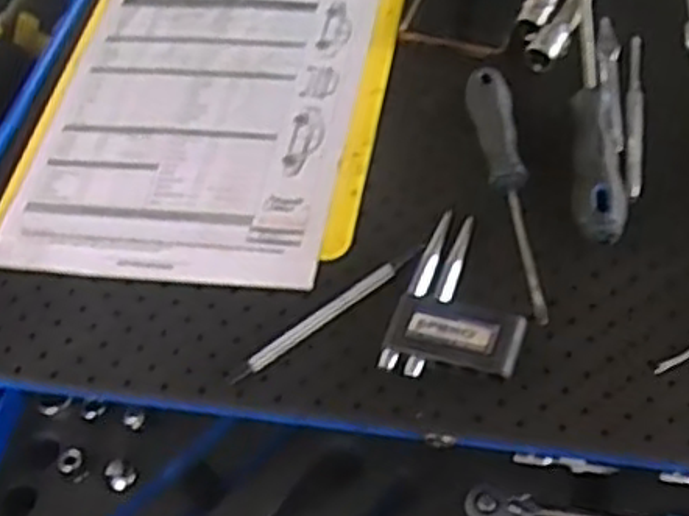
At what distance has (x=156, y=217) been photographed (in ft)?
1.965

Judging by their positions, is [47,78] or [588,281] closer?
[588,281]

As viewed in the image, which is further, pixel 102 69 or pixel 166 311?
pixel 102 69

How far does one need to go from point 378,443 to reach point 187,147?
0.769 feet

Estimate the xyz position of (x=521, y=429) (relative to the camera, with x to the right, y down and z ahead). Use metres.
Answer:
(0.095, 0.092, 0.486)

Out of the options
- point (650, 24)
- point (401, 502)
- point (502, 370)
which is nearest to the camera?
point (502, 370)

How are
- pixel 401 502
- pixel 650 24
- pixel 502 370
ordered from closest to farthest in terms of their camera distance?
pixel 502 370 → pixel 401 502 → pixel 650 24

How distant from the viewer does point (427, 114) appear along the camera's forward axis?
620mm

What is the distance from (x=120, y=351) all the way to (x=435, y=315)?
0.616 ft

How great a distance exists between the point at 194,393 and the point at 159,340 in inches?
1.71

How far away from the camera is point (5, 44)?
751 millimetres

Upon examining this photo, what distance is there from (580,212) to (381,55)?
20.2 centimetres

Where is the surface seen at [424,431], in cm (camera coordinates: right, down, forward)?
(4.4, 9.5, 50.0)

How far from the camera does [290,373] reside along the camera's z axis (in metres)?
0.524

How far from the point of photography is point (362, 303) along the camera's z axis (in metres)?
0.543

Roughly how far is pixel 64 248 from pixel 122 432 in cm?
12.2

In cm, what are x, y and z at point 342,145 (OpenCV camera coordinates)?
(-0.1, -7.4, 61.4)

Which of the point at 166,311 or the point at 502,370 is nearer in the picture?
the point at 502,370

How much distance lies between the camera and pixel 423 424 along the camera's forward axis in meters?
0.499

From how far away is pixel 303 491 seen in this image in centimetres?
56.1

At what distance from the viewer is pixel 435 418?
499 mm

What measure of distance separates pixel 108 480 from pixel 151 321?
0.111 m

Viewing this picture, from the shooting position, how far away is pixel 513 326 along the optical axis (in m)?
0.505
